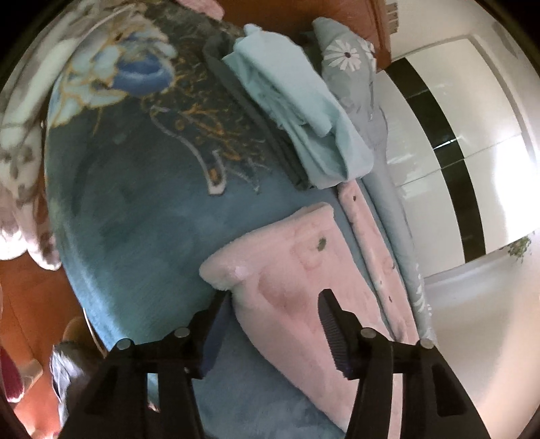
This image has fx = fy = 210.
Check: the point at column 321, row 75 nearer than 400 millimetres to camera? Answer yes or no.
No
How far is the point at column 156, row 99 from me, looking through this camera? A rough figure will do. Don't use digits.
One hundred nine millimetres
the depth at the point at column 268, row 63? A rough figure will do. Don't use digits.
One hundred fifty millimetres
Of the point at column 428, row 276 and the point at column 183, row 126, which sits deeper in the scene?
The point at column 428, row 276
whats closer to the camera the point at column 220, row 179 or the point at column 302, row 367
The point at column 302, row 367
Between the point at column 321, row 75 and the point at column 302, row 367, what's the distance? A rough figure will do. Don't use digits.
Seven hundred twenty-three millimetres
